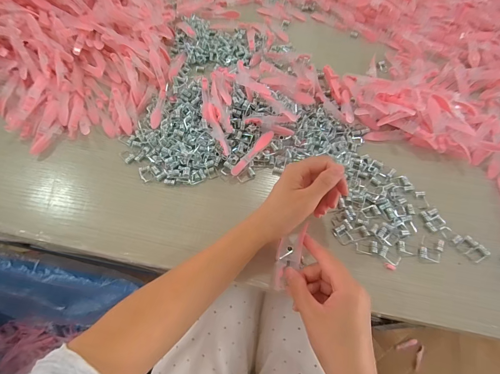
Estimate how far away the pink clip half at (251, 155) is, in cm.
37.7
